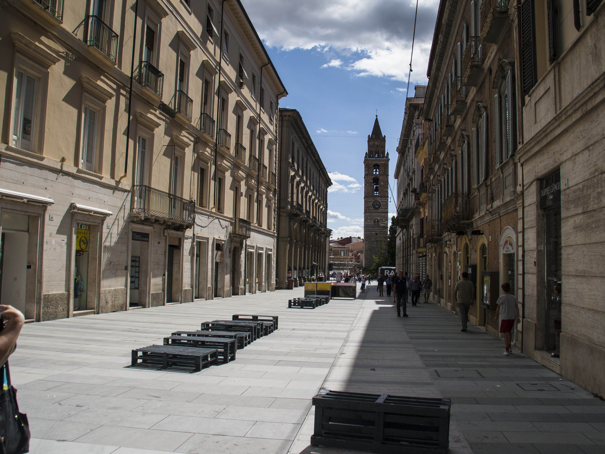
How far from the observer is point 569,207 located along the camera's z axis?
752 cm

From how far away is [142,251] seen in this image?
762 inches

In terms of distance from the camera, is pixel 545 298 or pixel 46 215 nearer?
pixel 545 298

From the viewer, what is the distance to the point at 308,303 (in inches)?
862

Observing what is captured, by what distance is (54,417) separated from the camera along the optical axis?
5138mm

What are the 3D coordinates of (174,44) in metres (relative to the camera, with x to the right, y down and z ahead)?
(-5.61, -8.01, 21.34)

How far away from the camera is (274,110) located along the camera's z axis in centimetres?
4083

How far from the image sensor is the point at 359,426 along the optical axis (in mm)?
4433

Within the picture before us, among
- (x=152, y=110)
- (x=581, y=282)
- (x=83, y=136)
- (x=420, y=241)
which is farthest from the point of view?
(x=420, y=241)

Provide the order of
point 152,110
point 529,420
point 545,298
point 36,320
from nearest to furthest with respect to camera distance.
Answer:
point 529,420
point 545,298
point 36,320
point 152,110

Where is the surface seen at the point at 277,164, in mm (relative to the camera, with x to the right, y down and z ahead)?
(-2222, -5559, 43329)

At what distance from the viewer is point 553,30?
8.31 meters

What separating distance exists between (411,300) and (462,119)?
535 inches

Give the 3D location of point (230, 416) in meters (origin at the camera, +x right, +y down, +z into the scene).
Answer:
(-0.80, 2.09, 5.36)

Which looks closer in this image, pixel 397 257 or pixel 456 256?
pixel 456 256

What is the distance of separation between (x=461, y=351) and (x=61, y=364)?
7.63 metres

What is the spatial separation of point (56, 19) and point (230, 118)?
16.1 meters

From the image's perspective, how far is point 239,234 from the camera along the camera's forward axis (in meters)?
30.5

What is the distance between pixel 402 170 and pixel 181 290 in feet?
144

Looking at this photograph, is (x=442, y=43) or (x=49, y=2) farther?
(x=442, y=43)

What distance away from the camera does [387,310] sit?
2215 centimetres

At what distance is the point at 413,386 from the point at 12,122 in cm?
1146

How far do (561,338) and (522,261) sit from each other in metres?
2.68
